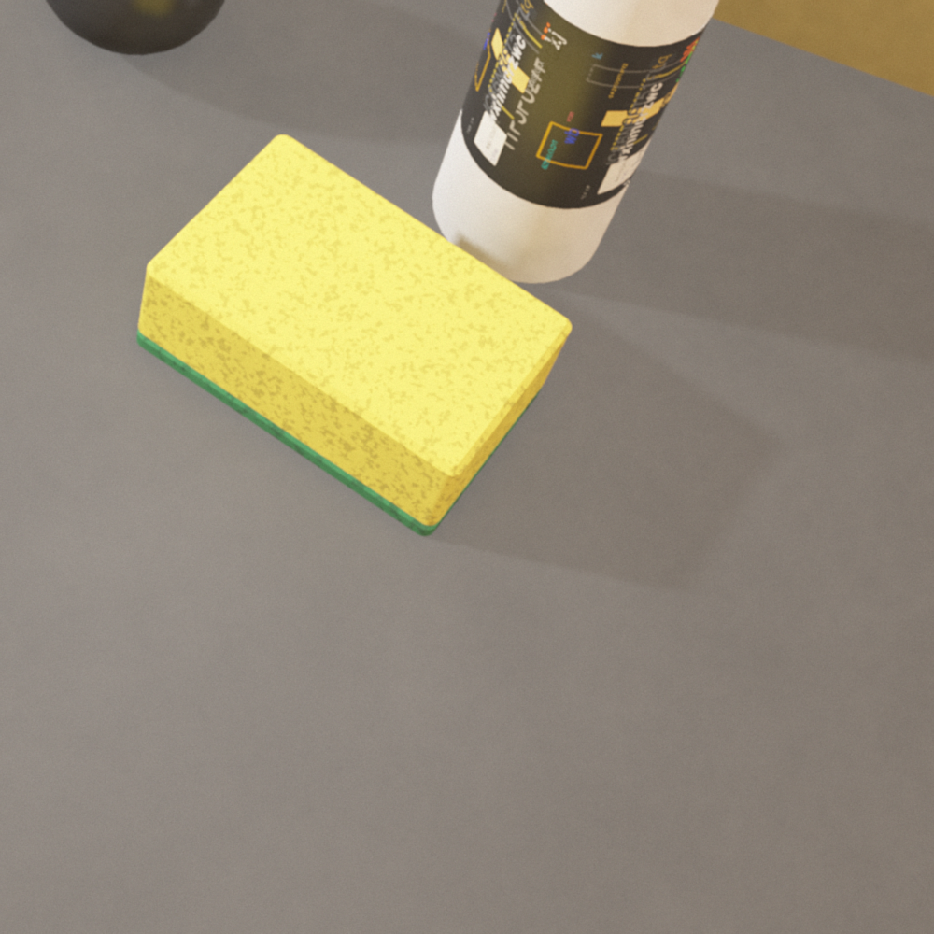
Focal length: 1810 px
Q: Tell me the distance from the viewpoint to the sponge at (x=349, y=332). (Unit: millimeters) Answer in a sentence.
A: The camera is 532 mm from the sponge at (x=349, y=332).
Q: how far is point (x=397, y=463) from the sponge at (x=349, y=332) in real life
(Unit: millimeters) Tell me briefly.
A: approx 42 mm
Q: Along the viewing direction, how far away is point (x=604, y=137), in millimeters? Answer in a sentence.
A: Its depth is about 548 mm.
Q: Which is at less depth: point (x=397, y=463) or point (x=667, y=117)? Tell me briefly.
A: point (x=397, y=463)
